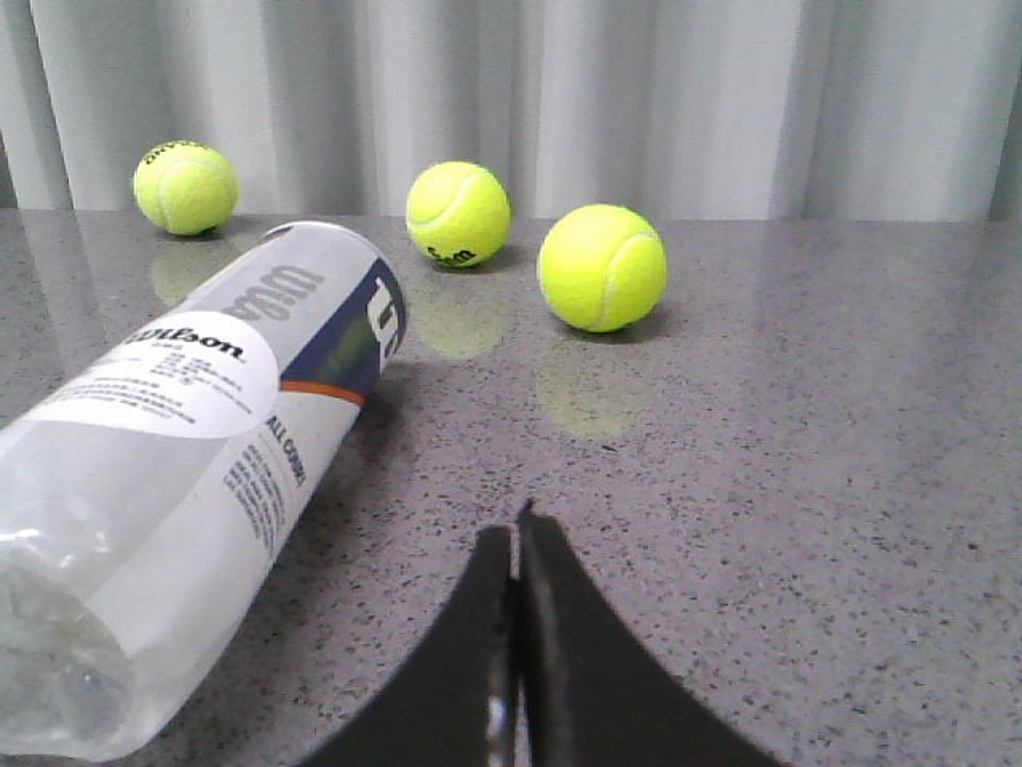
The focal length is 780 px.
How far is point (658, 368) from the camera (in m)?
0.387
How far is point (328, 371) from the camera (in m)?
0.258
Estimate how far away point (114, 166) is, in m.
0.643
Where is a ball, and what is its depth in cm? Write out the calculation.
Location: (186, 182)
Edge pixels: (186, 141), (186, 234)
Size in pixels = 234 − 141 = 93 px
Physical size ≈ 6.5 cm
Depth = focal length × physical size / size in pixels = 780 × 6.5 / 93 = 54.5 cm
